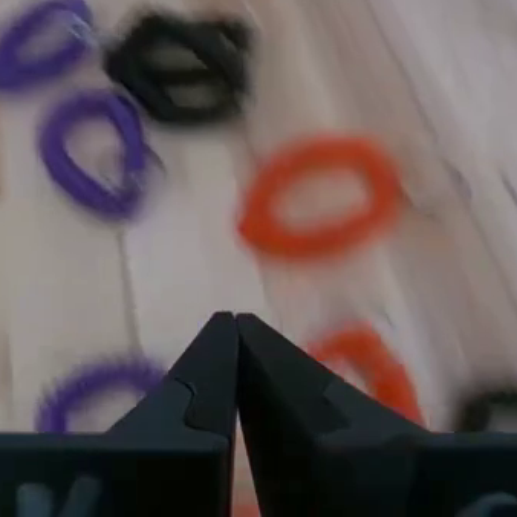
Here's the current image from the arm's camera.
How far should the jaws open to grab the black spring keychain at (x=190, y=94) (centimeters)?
It measures about 5.9 centimeters.
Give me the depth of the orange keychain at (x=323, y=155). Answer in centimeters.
About 18.2 centimeters from the camera.
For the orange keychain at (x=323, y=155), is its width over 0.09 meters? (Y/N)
N
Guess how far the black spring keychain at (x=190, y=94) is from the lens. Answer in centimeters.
The black spring keychain at (x=190, y=94) sits about 19.8 centimeters away.
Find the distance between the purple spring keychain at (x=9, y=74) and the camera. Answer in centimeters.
20.5 centimeters or so.
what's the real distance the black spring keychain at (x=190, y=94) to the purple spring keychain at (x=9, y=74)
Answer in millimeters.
I'd say 76 millimeters.
